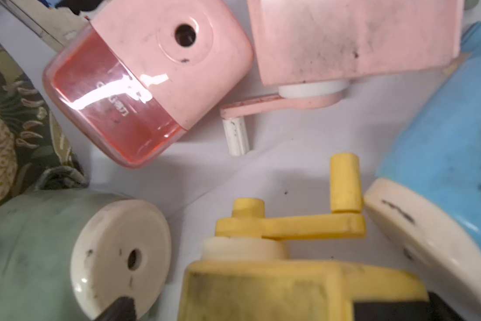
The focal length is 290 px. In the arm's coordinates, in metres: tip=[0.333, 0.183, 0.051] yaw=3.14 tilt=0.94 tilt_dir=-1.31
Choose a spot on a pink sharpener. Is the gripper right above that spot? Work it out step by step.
Pink sharpener: at (161, 54)
Spot straight below the gripper: (271, 319)
Offset right in the picture ≈ -0.035 m
Offset up in the picture ≈ 0.086 m
Picture right, in the arm's axes = (cos(yaw), sin(yaw)) = (cos(3.14), sin(3.14)) = (-1.000, 0.002)
Picture up, in the arm's axes = (-sin(yaw), cos(yaw)) = (-0.002, -1.000)
Move = offset right × picture right + offset up × picture up = -0.035 × (-1.000, 0.002) + 0.086 × (-0.002, -1.000) = (0.035, -0.086) m
New position = tip + move = (0.333, 0.183) + (0.035, -0.086) = (0.368, 0.097) m
Length of the move = √(0.035² + (-0.086)²) = 0.093 m
Lined up (within 0.02 m)? 0.093 ≥ 0.02, so no
